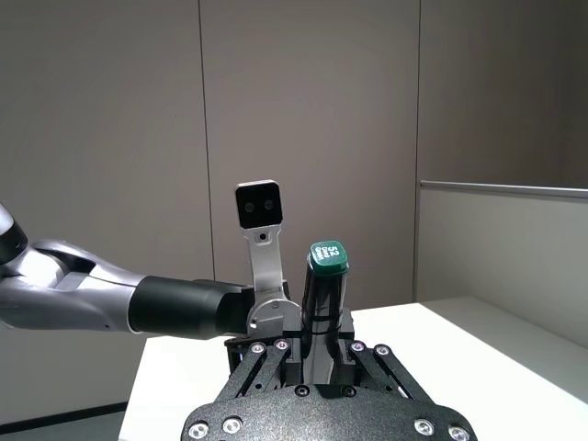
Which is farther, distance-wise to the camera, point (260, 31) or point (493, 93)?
point (493, 93)

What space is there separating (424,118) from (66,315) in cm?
181.4

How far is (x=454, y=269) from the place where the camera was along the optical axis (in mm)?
1285

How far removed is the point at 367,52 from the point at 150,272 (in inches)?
55.92

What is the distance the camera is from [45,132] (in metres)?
1.39

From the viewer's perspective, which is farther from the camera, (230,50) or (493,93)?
(493,93)

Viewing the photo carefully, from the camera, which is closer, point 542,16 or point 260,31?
point 260,31

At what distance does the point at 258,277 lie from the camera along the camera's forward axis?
1.192 feet

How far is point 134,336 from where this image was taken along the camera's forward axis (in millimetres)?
1525

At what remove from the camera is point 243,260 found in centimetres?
168.3

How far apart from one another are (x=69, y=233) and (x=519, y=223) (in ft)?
5.35

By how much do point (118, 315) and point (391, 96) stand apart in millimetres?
1675

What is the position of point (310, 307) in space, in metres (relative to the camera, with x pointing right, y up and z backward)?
(0.006, -0.034, -0.141)

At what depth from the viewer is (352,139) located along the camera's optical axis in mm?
1744

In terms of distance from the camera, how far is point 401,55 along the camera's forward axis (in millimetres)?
1747

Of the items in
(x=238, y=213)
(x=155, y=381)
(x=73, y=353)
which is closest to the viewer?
(x=238, y=213)

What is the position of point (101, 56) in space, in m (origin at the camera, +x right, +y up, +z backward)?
(-0.760, 0.645, -1.396)

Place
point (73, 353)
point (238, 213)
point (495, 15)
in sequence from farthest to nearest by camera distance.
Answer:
point (495, 15) > point (73, 353) > point (238, 213)

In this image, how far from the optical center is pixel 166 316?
16.69 inches

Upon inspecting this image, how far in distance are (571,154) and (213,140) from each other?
213.6 cm

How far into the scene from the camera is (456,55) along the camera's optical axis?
72.19 inches

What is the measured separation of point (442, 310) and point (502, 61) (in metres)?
1.57

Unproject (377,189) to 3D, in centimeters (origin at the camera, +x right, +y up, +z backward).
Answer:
(41.0, 15.9, -182.5)
